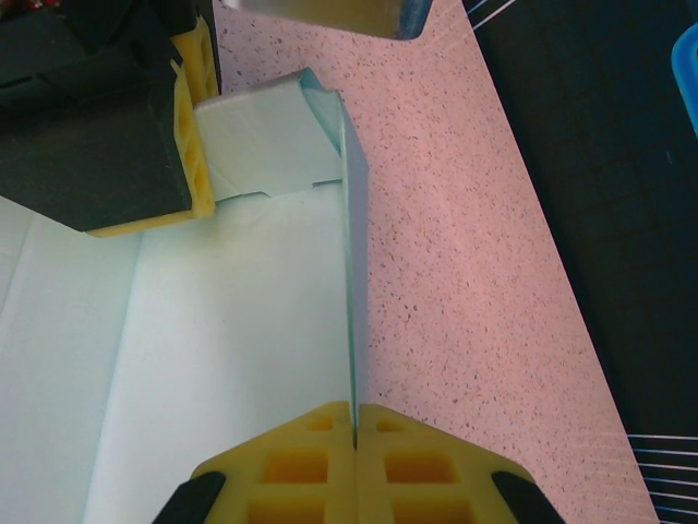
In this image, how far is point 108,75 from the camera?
8.9 centimetres

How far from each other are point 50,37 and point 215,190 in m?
0.095

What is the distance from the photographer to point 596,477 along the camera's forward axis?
407 millimetres

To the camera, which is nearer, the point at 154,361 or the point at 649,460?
the point at 154,361

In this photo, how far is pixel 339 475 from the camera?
2.48 inches

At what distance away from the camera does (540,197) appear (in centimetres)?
48.4

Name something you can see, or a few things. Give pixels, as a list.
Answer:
- paper box (349,274)

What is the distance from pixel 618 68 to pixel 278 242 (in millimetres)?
412

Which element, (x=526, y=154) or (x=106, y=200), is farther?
(x=526, y=154)

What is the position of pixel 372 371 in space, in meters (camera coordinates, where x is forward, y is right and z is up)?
(0.257, 0.013, -0.063)

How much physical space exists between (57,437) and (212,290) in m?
0.072

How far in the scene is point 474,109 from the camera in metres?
0.418

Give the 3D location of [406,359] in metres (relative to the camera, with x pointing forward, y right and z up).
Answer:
(0.277, 0.036, -0.060)

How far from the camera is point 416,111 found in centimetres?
35.0

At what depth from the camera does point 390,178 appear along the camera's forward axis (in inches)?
12.17

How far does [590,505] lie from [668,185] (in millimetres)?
309

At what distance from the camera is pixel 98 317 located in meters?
0.165

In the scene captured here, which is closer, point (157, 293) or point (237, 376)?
point (237, 376)
